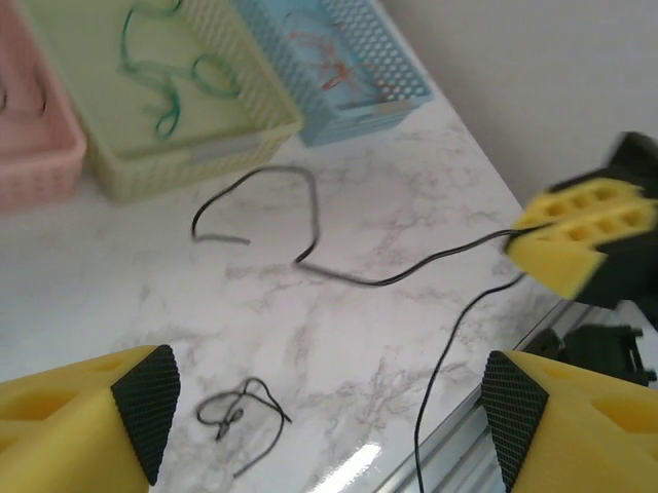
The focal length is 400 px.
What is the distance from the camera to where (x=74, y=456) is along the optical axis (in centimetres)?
6.2

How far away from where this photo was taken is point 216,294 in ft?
1.33

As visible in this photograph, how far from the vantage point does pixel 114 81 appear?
1.470 feet

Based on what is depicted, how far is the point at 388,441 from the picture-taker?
422 mm

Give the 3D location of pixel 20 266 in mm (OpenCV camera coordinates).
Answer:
(-261, 18, 337)

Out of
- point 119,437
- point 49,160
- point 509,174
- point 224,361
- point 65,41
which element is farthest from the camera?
point 509,174

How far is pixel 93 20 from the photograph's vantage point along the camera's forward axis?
46.9cm

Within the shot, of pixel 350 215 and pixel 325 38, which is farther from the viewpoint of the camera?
pixel 325 38

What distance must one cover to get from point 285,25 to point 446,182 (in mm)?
361

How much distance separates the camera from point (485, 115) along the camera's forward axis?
0.79 metres

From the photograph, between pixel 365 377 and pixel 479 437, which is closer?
pixel 365 377

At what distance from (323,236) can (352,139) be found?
183 millimetres

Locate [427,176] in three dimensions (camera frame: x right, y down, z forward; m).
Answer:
(0.160, -0.112, 0.642)

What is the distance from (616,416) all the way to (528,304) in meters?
0.61

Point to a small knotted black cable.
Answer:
(239,412)

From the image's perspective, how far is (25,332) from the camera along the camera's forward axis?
31.9cm

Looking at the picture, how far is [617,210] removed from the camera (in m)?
0.19

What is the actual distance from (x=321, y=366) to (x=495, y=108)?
626 millimetres
